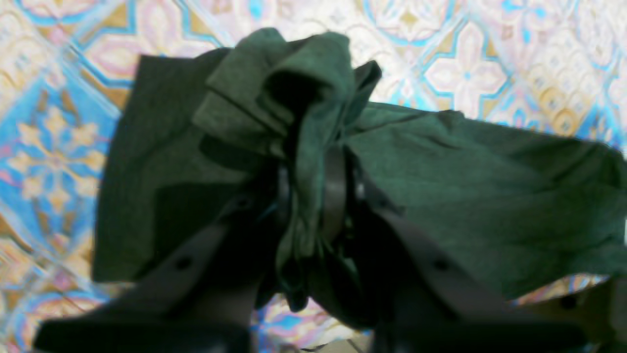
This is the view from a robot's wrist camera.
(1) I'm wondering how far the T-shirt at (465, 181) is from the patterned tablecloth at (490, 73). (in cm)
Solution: 10.7 cm
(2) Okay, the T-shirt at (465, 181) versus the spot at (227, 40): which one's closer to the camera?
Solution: the spot at (227, 40)
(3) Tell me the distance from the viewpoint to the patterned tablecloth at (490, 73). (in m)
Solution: 0.240 m
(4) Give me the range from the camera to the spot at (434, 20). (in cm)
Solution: 22.2 cm
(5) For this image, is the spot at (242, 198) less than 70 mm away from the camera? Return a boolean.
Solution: false
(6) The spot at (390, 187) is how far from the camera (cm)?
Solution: 20.0 cm
